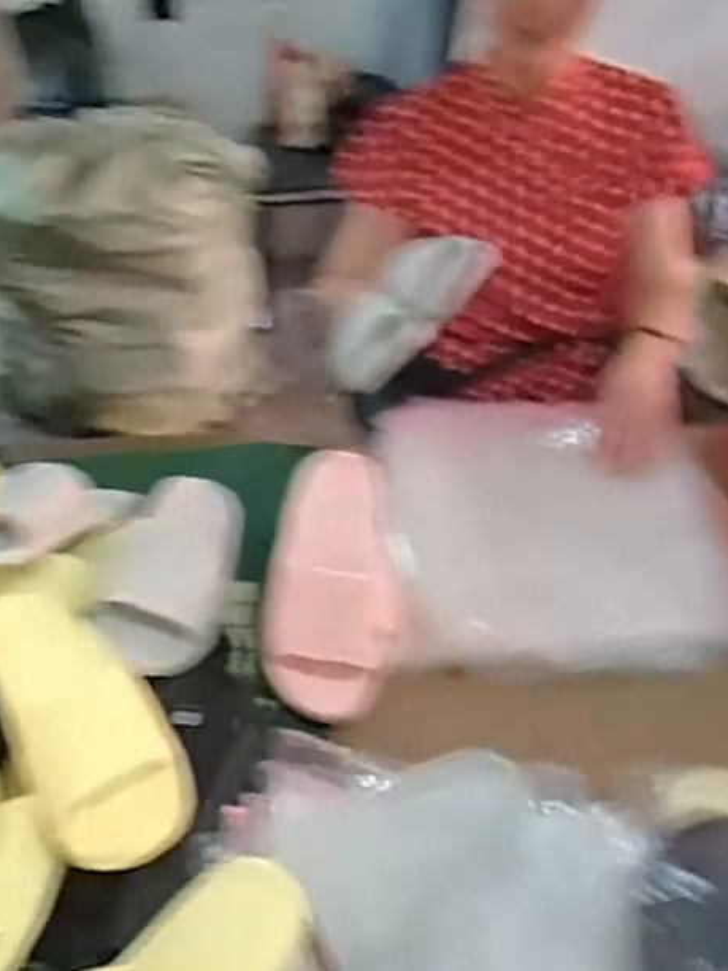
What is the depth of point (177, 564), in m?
0.847
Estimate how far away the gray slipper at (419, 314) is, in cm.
99.2
